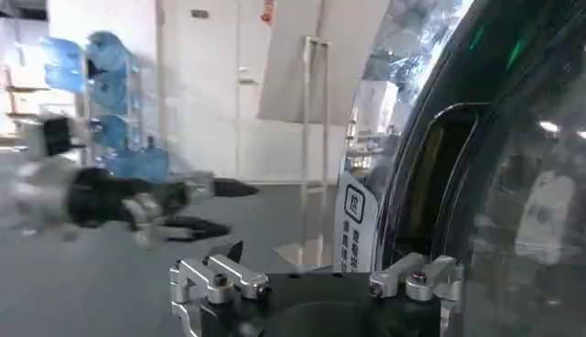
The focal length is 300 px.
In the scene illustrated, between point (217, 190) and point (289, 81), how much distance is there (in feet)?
3.477

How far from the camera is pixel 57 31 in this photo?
241.0 centimetres

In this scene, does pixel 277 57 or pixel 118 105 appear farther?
pixel 118 105

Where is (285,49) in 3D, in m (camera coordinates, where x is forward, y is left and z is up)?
(1.307, 0.049, 0.537)

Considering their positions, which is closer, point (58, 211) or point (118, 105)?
point (58, 211)

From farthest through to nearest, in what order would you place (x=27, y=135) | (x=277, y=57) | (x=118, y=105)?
(x=118, y=105) > (x=277, y=57) > (x=27, y=135)

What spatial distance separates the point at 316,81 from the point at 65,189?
121.9 centimetres

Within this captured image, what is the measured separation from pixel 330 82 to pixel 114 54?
182.1cm

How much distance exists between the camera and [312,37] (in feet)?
4.432

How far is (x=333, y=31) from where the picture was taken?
138.3 cm

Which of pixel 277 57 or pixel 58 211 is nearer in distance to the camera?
pixel 58 211

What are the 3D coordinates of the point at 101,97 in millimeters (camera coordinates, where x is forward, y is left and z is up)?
(2310, 1502, 591)

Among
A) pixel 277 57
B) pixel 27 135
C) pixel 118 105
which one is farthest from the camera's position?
pixel 118 105

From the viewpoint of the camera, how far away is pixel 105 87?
7.580 ft

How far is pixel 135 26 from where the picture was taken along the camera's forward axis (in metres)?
2.572

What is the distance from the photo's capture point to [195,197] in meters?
0.369

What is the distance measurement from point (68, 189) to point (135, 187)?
0.217 ft

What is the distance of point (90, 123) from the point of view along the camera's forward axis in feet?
7.536

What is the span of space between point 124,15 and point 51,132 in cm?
282.5

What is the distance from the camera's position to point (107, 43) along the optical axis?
7.342 ft

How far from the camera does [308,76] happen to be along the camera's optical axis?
136.3 cm

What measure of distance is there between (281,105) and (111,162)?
177.3 centimetres

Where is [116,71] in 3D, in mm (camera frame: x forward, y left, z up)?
(2324, 1391, 793)
